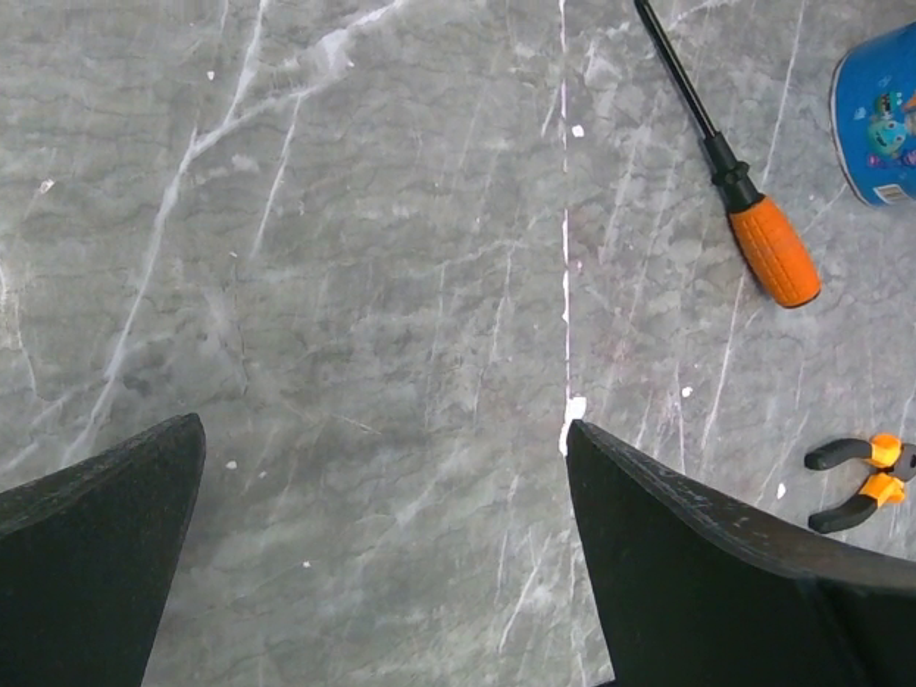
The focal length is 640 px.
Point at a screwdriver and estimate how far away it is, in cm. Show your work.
Pixel: (771, 246)
Opposite edges: (657, 50), (804, 303)
Span in pixels = √((804 − 657)² + (303 − 50)²) = 293 px
Actual span ≈ 15.6 cm
Distance = focal length × actual span ÷ span in pixels = 640 × 15.6 ÷ 293 = 34.1 cm
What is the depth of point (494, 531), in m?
0.26
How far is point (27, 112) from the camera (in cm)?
17.7
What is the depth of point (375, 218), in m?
0.23
